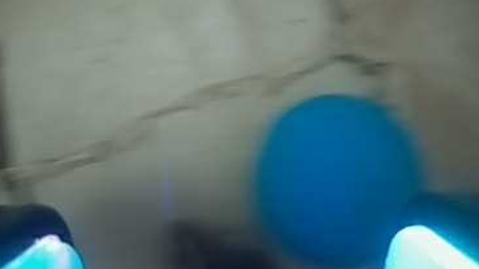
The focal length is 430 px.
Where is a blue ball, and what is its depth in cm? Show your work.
Pixel: (340, 174)
Endpoints: (291, 251), (378, 104)
Apparent size = √((378 − 291)² + (251 − 104)²) = 171 px
True size ≈ 3.9 cm
Distance from the camera = focal length × true size / apparent size = 430 × 3.9 / 171 = 9.8 cm
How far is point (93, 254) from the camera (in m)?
0.116
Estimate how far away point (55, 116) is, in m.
0.120
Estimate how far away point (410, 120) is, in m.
0.121
